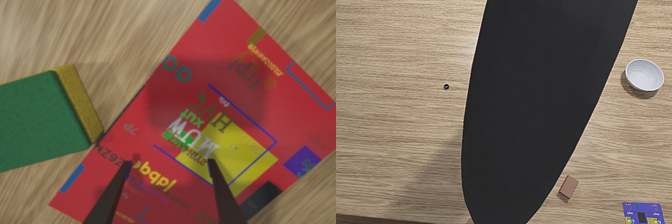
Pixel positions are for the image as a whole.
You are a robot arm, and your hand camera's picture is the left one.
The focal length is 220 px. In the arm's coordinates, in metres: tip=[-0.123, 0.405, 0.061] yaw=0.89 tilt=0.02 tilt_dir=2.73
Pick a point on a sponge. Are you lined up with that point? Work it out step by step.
Sponge: pixel (36, 119)
Going straight down, the gripper lands at: (171, 145)
Gap right in the image ~ -0.090 m
Gap up in the image ~ 0.031 m
Image right, in the arm's axes = (cos(yaw), sin(yaw)) = (cos(0.89), sin(0.89)) = (0.629, 0.777)
Image up, in the arm's axes = (-sin(yaw), cos(yaw)) = (-0.777, 0.629)
Move = gap right * image right + gap up * image up = -0.090 * (0.629, 0.777) + 0.031 * (-0.777, 0.629) = (-0.081, -0.050) m
New position = tip + move = (-0.123, 0.405) + (-0.081, -0.050) = (-0.204, 0.355) m
Distance to move = sqrt((-0.081)**2 + (-0.050)**2) = 0.095 m
Lined up (within 0.02 m)? 0.095 >= 0.02, so no
